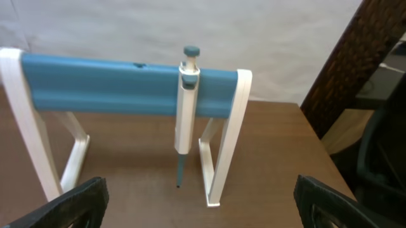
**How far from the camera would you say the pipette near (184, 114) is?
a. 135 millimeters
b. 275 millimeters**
b. 275 millimeters

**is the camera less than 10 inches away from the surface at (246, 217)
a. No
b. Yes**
a. No

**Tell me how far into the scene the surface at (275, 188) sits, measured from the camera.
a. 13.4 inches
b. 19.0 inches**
b. 19.0 inches

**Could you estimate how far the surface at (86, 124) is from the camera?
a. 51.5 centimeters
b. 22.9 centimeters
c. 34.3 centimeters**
a. 51.5 centimeters

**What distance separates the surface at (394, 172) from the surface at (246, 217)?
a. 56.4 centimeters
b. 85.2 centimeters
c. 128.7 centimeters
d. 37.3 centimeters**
a. 56.4 centimeters

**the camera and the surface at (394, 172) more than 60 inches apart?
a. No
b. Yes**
a. No

